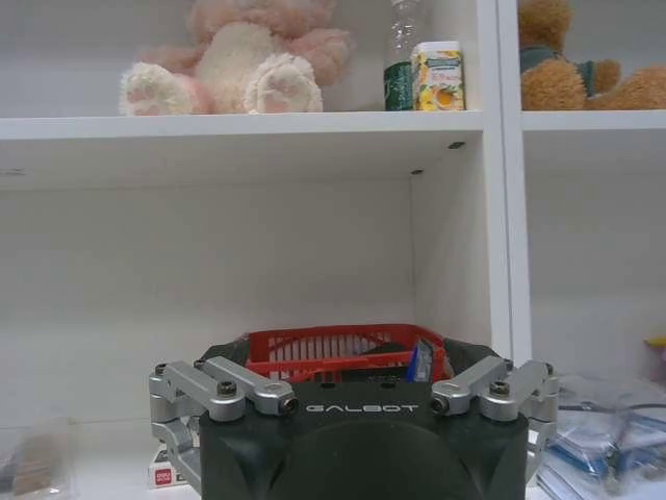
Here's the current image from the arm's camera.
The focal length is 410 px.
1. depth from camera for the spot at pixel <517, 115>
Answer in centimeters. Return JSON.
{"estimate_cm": 37.2}
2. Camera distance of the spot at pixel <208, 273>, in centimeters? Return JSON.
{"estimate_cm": 57.9}
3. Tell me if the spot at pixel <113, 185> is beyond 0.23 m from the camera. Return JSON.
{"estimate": true}
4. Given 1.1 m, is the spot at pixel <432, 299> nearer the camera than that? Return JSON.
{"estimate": true}
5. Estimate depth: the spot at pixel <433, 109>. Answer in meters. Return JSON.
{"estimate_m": 0.398}
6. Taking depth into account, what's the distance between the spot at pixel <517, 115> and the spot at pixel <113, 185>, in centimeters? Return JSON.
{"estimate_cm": 50.0}
